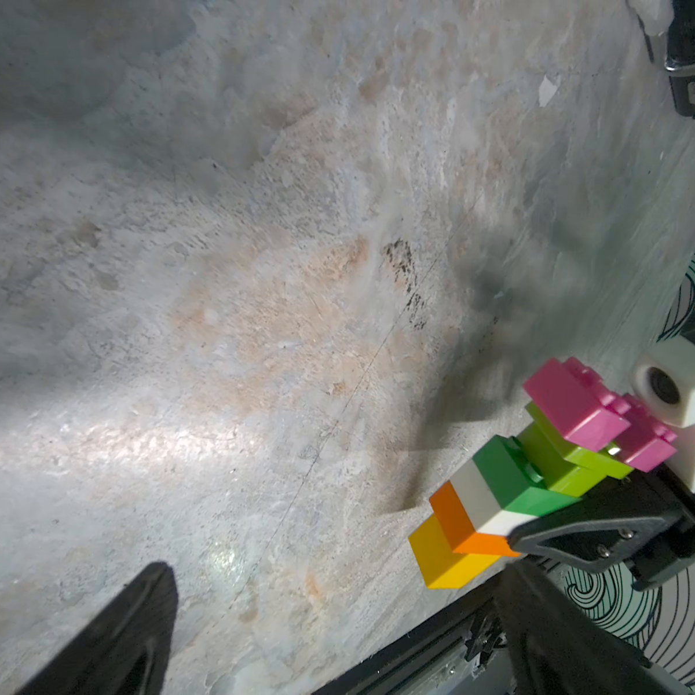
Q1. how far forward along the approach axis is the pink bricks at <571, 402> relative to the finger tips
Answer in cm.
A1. 10

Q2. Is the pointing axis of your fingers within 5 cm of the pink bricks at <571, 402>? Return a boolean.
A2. false

